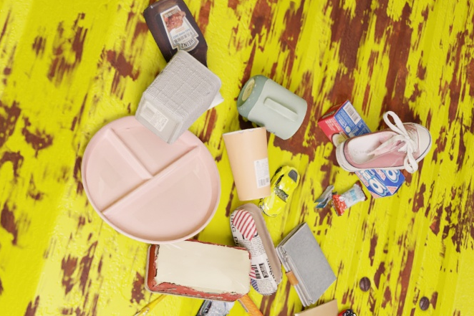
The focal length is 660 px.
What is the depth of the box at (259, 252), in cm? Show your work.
Opposite edges: (240, 205), (273, 293)
Actual size ≈ 16.7 cm
Size in pixels = √((273 − 240)² + (293 − 205)²) = 94 px
Depth = focal length × actual size / size in pixels = 660 × 16.7 / 94 = 117.3 cm
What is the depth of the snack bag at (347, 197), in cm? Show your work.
Opposite edges: (334, 207), (364, 191)
Actual size ≈ 6.8 cm
Size in pixels = √((364 − 334)² + (207 − 191)²) = 34 px
Depth = focal length × actual size / size in pixels = 660 × 6.8 / 34 = 132.0 cm
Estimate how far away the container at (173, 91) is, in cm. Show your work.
Opposite edges: (205, 65), (151, 131)
Actual size ≈ 13.9 cm
Size in pixels = √((205 − 151)² + (131 − 65)²) = 85 px
Depth = focal length × actual size / size in pixels = 660 × 13.9 / 85 = 107.9 cm
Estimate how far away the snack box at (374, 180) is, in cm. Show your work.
Opposite edges: (330, 108), (392, 195)
Actual size ≈ 21.2 cm
Size in pixels = √((392 − 330)² + (195 − 108)²) = 107 px
Depth = focal length × actual size / size in pixels = 660 × 21.2 / 107 = 130.8 cm
